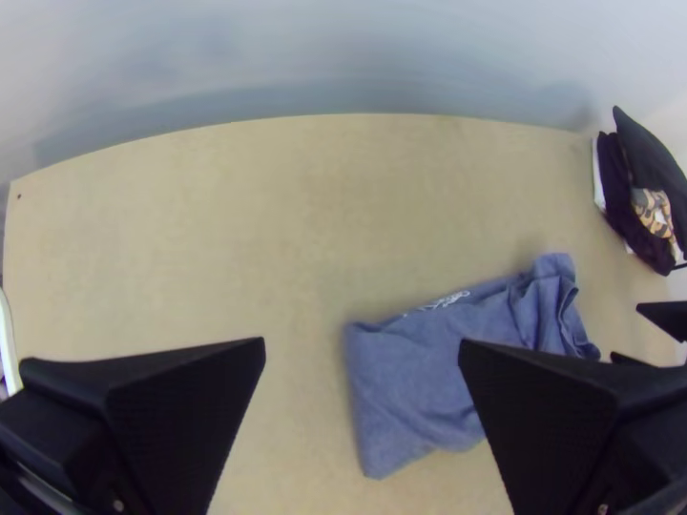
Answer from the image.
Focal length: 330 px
Query: Depth estimate for the point at 303,163, please. I need it in centimetres.
Result: It's roughly 34.4 centimeters from the lens.
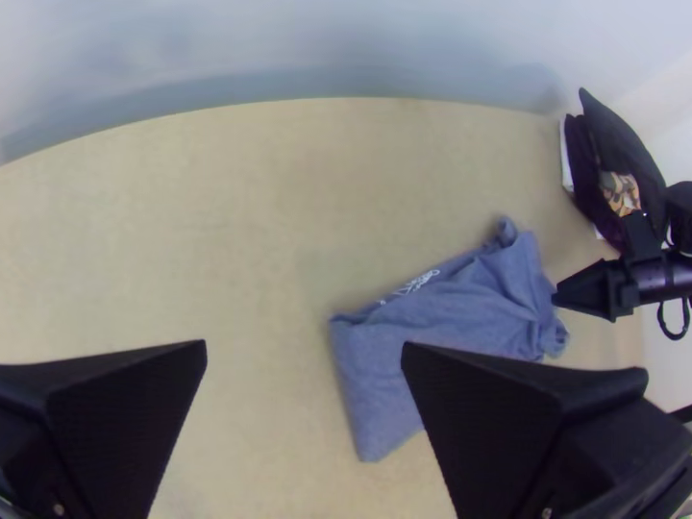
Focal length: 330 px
Query: Depth estimate for the point at 445,315, please. I need it in centimetres.
Result: It's roughly 33.9 centimeters from the lens.
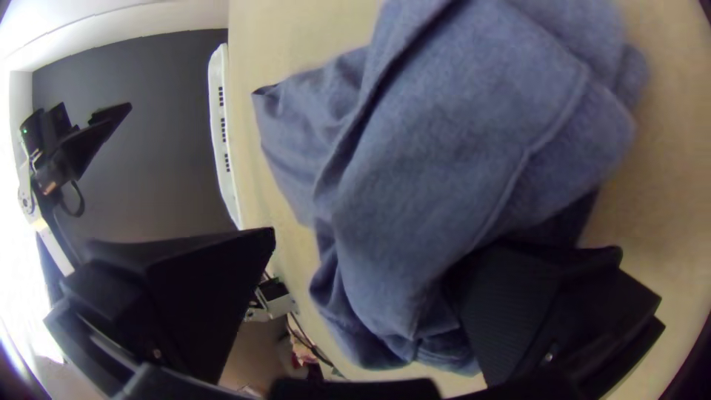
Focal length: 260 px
Query: Depth estimate for the point at 190,147, please. I need it in centimetres.
Result: It's roughly 121.9 centimeters from the lens.
